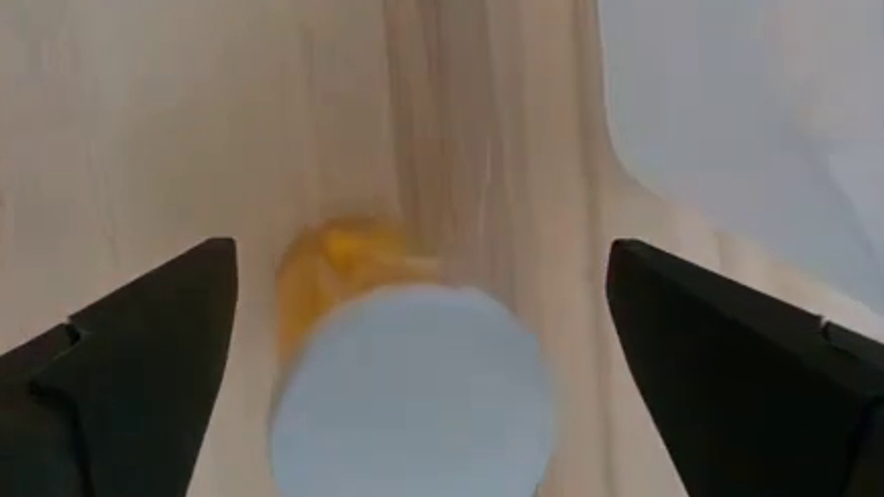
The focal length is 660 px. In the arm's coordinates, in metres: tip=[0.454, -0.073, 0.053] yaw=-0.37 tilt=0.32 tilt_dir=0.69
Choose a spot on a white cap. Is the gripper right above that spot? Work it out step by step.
White cap: at (414, 390)
Going straight down, the gripper lands at: (432, 263)
Offset right in the image ≈ -0.009 m
Offset up in the image ≈ -0.009 m
Image right, in the arm's axes = (cos(yaw), sin(yaw)) = (cos(-0.37), sin(-0.37)) = (0.932, -0.362)
Image up, in the arm's axes = (-sin(yaw), cos(yaw)) = (0.362, 0.932)
Move = offset right · image right + offset up · image up = -0.009 · (0.932, -0.362) + (-0.009) · (0.362, 0.932) = (-0.012, -0.005) m
Goal = tip + move = (0.454, -0.073) + (-0.012, -0.005) = (0.442, -0.078) m
Length of the move = √((-0.012)² + (-0.005)²) = 0.013 m
Lined up (within 0.02 m)? 0.013 < 0.02, so yes
